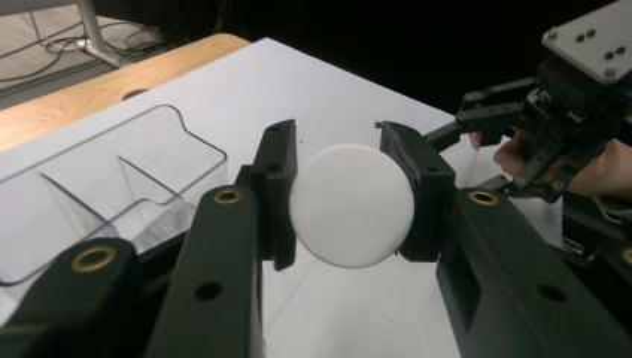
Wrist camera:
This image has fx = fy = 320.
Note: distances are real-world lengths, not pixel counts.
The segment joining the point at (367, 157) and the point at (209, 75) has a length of 42.4 centimeters.
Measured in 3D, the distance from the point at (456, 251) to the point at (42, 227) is 23.6 centimeters.
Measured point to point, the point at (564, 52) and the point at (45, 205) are 34.3 centimeters apart.
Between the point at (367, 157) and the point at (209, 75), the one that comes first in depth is the point at (367, 157).
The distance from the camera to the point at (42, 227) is 19.8 centimeters.
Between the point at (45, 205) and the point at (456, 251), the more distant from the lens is the point at (45, 205).
